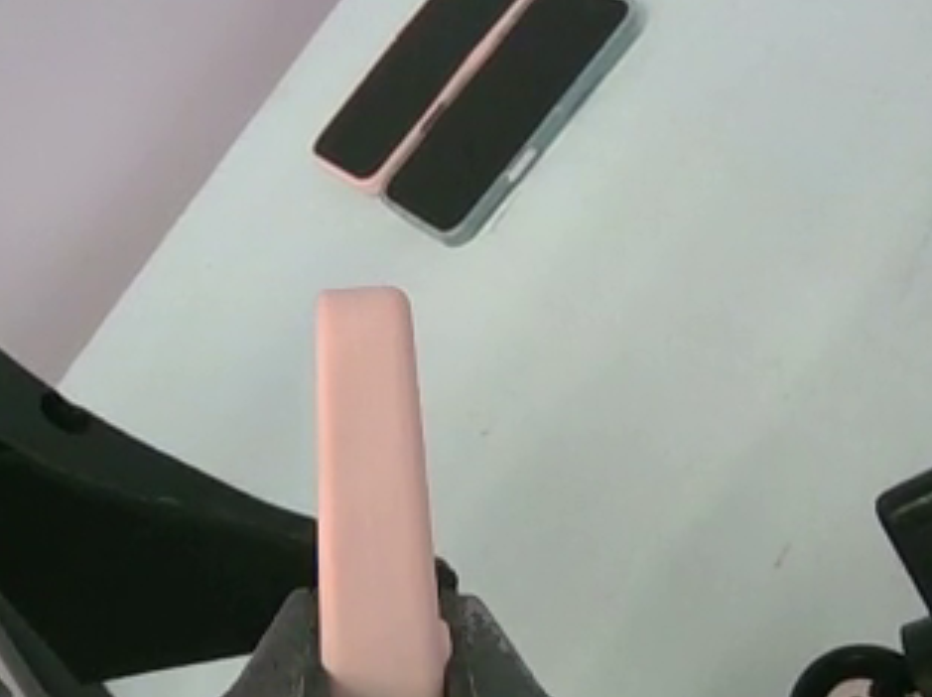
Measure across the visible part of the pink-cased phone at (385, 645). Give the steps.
True span ≈ 1.3 cm
Edges: (323, 647), (448, 645)
Apparent span = √((448 − 323)² + (647 − 645)²) = 125 px
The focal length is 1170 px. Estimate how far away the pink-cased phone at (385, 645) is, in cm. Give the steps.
Depth = focal length × true span ÷ apparent span = 1170 × 1.3 ÷ 125 = 12.2 cm
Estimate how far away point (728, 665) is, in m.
0.41
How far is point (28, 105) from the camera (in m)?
0.71
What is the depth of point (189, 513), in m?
0.19
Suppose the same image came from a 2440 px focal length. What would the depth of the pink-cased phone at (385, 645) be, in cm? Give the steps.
Depth = focal length × true span ÷ apparent span = 2440 × 1.3 ÷ 125 = 25.4 cm
